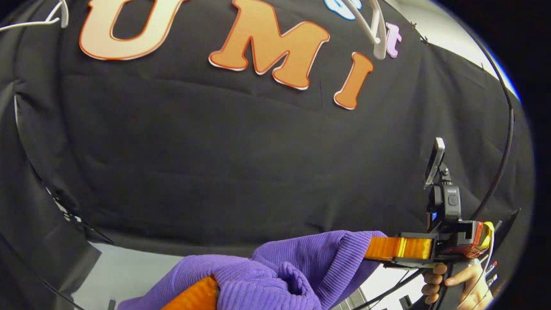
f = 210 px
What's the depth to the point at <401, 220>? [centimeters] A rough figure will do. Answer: The point at <401, 220> sits about 108 cm away.
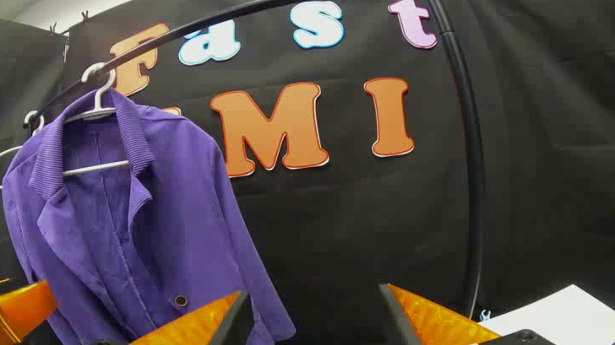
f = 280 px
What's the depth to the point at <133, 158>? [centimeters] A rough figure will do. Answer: The point at <133, 158> sits about 34 cm away.
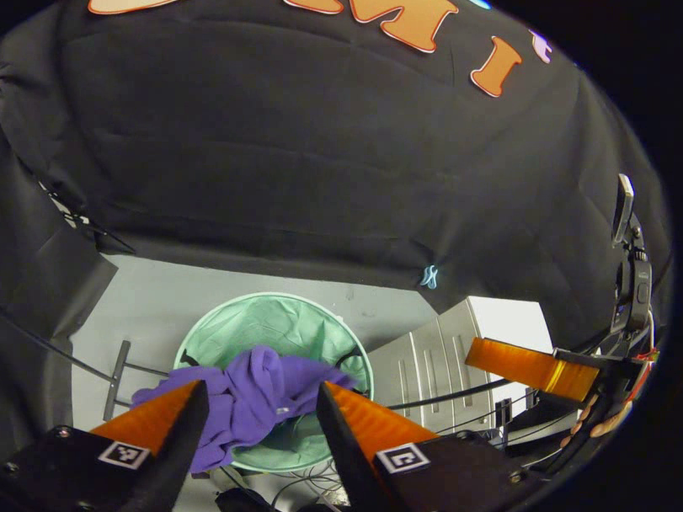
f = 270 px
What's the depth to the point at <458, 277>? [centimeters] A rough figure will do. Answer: The point at <458, 277> sits about 119 cm away.
